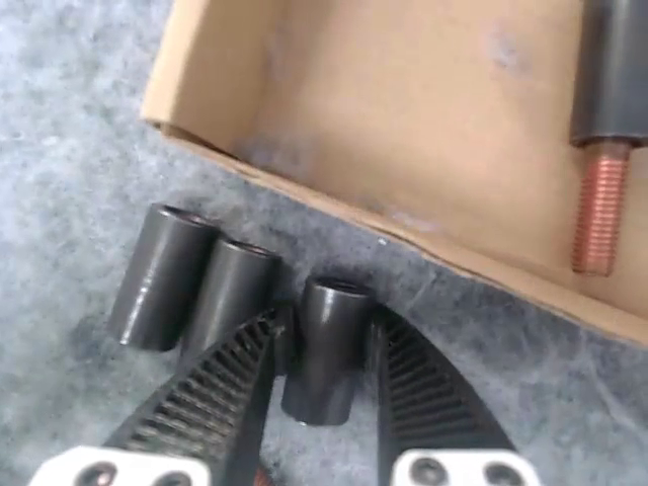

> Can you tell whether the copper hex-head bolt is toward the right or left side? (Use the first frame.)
Right.
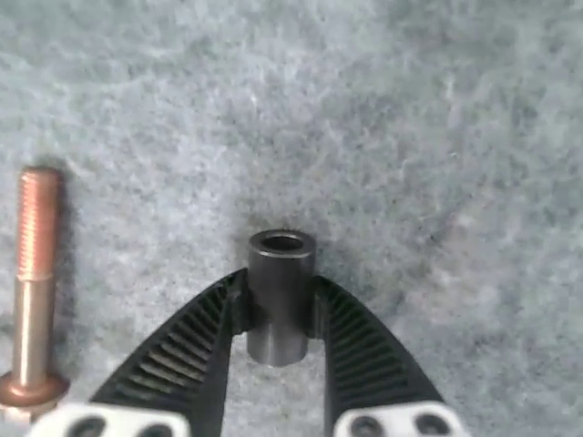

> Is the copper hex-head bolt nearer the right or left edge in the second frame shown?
Left.
